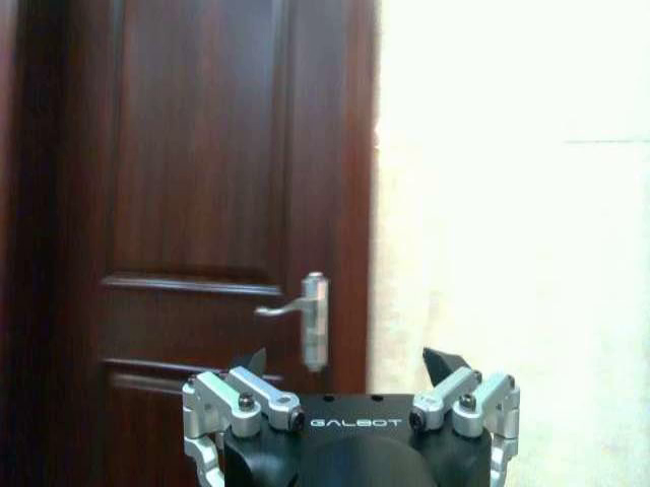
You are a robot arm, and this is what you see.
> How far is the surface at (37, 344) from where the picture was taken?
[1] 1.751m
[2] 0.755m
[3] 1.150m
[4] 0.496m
[2] 0.755m
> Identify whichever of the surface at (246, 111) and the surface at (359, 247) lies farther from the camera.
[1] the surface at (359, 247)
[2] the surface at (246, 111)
[2] the surface at (246, 111)
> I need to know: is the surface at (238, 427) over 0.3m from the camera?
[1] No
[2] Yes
[1] No
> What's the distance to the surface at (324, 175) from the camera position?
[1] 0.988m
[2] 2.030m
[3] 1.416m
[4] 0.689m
[4] 0.689m
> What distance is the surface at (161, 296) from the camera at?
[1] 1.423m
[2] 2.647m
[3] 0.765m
[3] 0.765m
